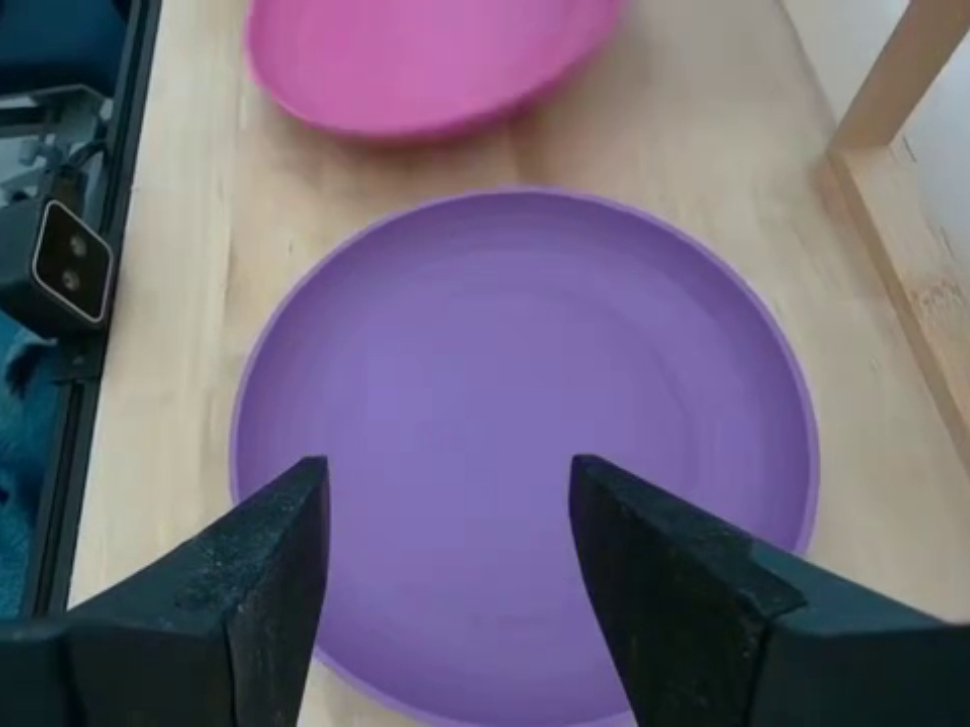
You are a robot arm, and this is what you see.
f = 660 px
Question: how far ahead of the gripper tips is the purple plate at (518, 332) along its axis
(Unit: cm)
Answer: 15.3 centimeters or so.

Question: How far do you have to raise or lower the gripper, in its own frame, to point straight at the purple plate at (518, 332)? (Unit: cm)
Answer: The gripper should go 2.2 centimeters down.

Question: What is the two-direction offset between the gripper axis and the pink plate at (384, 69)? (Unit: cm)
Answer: Move 1.5 centimeters to the left and 8.1 centimeters up.

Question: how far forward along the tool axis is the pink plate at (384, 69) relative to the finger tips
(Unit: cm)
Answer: Still 27.2 centimeters.

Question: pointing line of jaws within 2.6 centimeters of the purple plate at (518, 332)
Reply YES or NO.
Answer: NO

